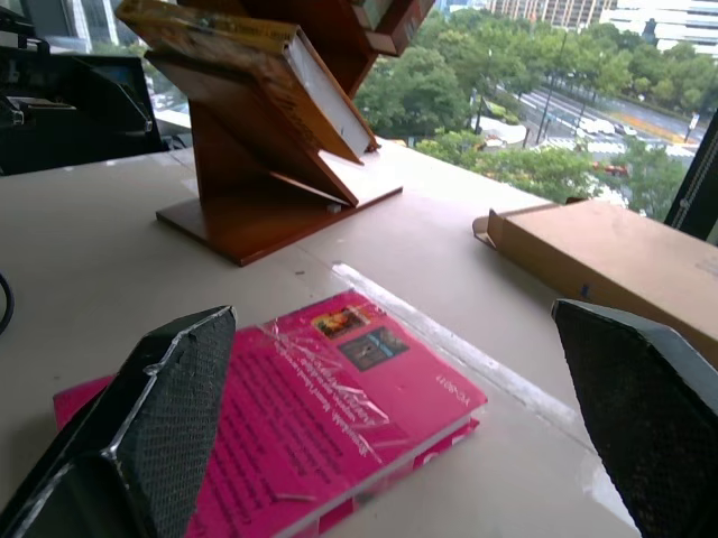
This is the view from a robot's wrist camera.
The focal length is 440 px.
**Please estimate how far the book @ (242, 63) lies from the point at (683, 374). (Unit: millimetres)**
around 341 mm

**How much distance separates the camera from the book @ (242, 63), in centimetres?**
around 32.8 cm

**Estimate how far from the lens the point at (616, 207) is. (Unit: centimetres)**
around 48.2 cm

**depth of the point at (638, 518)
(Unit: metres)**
around 0.069 m

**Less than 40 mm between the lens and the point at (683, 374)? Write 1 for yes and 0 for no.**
0

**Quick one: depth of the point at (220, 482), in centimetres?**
around 20.0 cm

